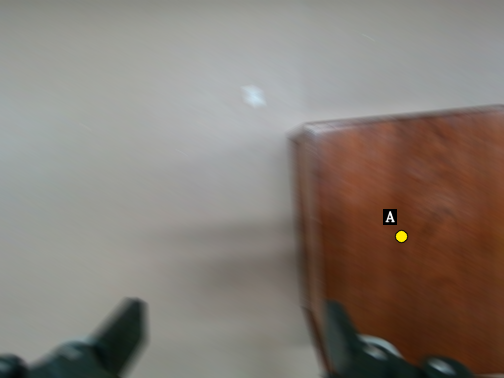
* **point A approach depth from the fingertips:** 20 centimetres
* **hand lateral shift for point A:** right by 19 centimetres
